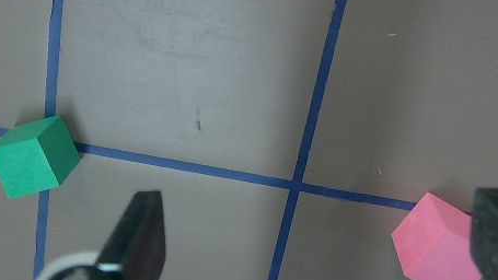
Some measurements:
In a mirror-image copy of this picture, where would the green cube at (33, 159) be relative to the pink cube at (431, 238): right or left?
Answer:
right
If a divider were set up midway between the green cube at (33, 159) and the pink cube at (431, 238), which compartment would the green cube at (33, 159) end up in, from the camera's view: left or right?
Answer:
left
